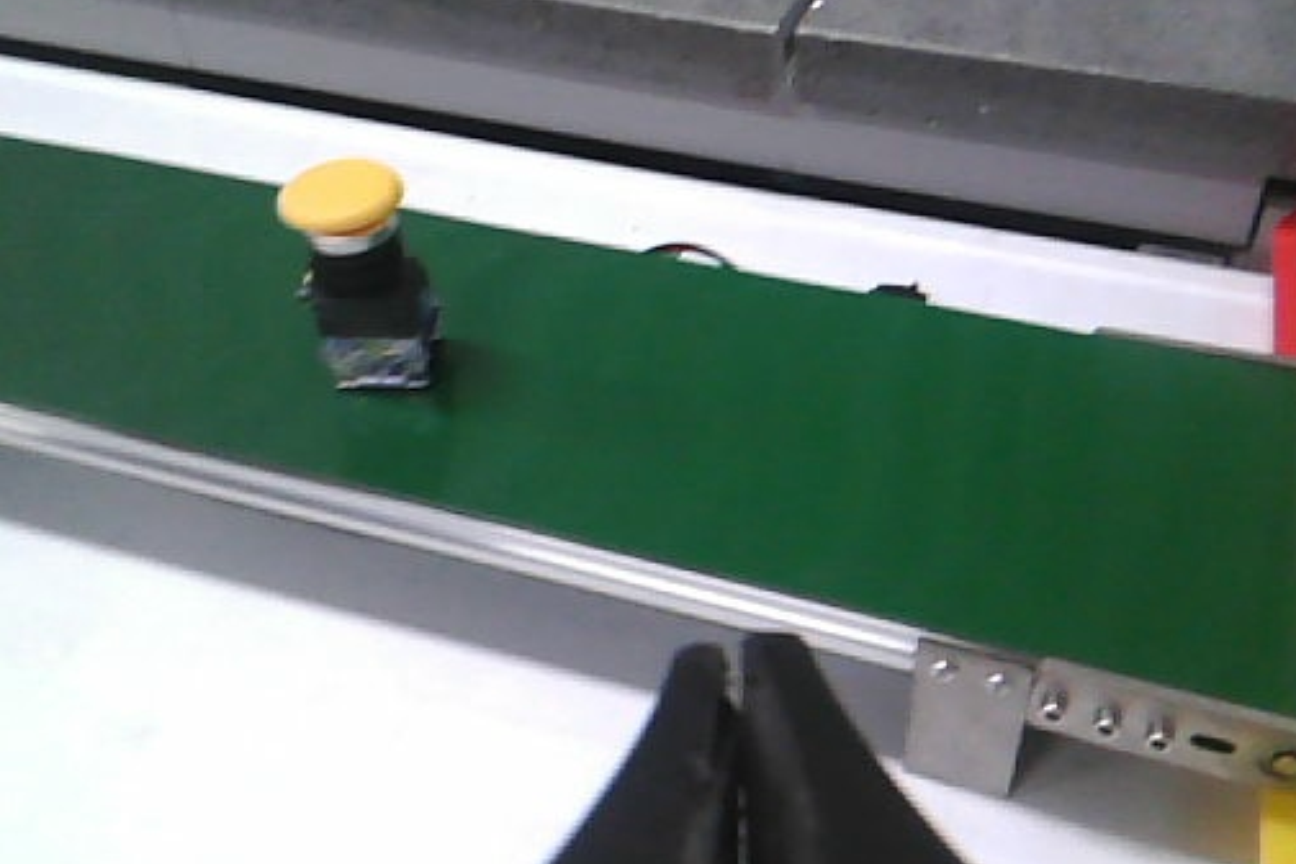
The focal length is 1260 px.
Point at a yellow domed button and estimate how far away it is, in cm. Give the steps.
Pixel: (340, 196)
Edges: (279, 198), (399, 198)
Size in pixels = 399 − 279 = 120 px
Physical size ≈ 3.7 cm
Distance = focal length × physical size ÷ size in pixels = 1260 × 3.7 ÷ 120 = 38.9 cm
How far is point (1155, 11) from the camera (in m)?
0.59
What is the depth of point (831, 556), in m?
0.38
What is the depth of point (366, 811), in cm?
40.1
